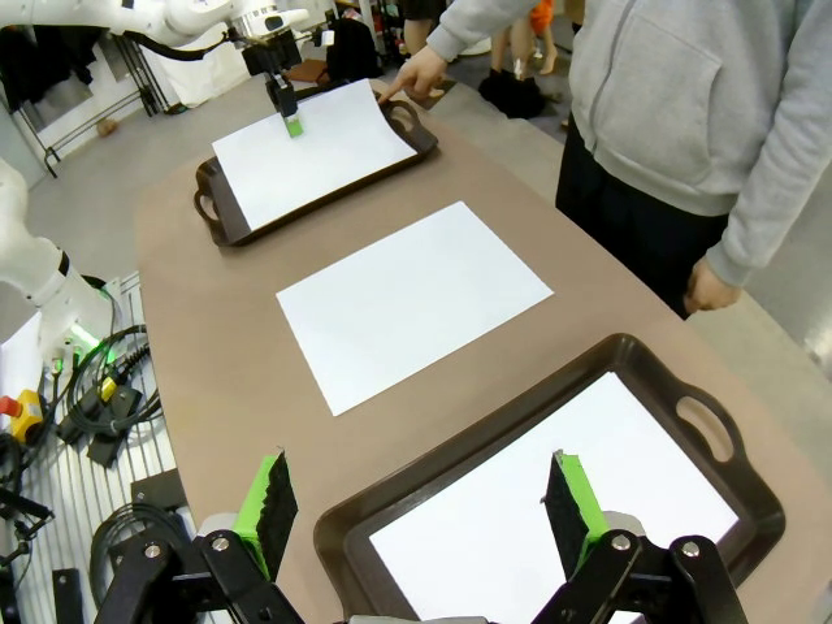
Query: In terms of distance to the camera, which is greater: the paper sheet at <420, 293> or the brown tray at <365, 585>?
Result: The paper sheet
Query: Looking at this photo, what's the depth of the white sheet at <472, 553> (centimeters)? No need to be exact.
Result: Approx. 39 centimeters
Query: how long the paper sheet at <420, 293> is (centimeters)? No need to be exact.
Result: Approx. 29 centimeters
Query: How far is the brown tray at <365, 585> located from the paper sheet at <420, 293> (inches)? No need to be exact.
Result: Approx. 14 inches
